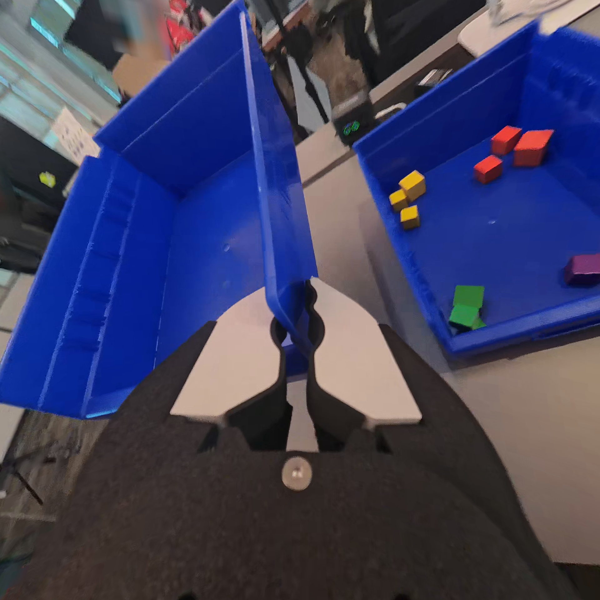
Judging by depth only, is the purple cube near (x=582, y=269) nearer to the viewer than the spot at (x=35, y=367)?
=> Nope
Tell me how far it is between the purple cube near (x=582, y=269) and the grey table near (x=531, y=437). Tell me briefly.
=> Looks like 16 cm.
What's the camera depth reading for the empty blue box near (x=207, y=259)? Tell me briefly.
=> Its depth is about 27 cm.
